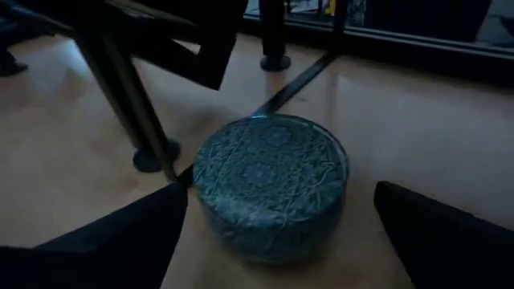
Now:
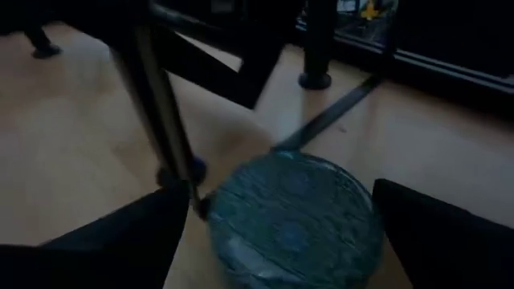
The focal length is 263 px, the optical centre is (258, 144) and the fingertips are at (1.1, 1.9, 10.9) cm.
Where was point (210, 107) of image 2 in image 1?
[180, 98]
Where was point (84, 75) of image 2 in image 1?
[53, 85]
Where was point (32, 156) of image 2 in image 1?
[12, 161]
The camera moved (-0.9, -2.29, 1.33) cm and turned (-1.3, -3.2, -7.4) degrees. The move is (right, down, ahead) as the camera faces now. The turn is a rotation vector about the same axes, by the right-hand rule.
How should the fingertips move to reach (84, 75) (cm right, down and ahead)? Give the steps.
Match in image 1: (53, 85)
Lens distortion: small
Without the rotation = (53, 85) rotated by (1.3, 3.2, 7.4) degrees = (84, 57)
Parallax in y = 57 − 75 = -18 px
Pixels from centre = 57 − 144 = -87 px
Depth = (focal length × move down − pixels from centre × move ahead) / parallax = (263 × (-2.29) − (-87) × 1.33) / (-18) = (-602.27 − (-115.71)) / (-18) = -486.56 / (-18) = 27.0 cm
Right of the camera ≈ -18.1 cm
Down from the camera ≈ -7.2 cm
From the fingertips = (right, down, depth) − fingertips = (-18.1, -7.2, 27.0) − (1.1, 1.9, 10.9) = (-19.2, -9.1, 16.1) cm
Between the fingers? no
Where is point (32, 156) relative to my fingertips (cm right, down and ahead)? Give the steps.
Match in image 1: (12, 161)
Lens distortion: small
Without the rotation = (12, 161) rotated by (1.3, 3.2, 7.4) degrees = (38, 125)
Parallax in y = 125 − 156 = -31 px
Pixels from centre = 125 − 144 = -19 px
Depth = (focal length × move down − pixels from centre × move ahead) / parallax = (263 × (-2.29) − (-19) × 1.33) / (-31) = (-602.27 − (-25.27)) / (-31) = -577 / (-31) = 18.6 cm
Right of the camera ≈ -16.2 cm
Down from the camera ≈ 0.9 cm
From the fingertips = (right, down, depth) − fingertips = (-16.2, 0.9, 18.6) − (1.1, 1.9, 10.9) = (-17.3, -1.0, 7.7) cm
Between the fingers? no
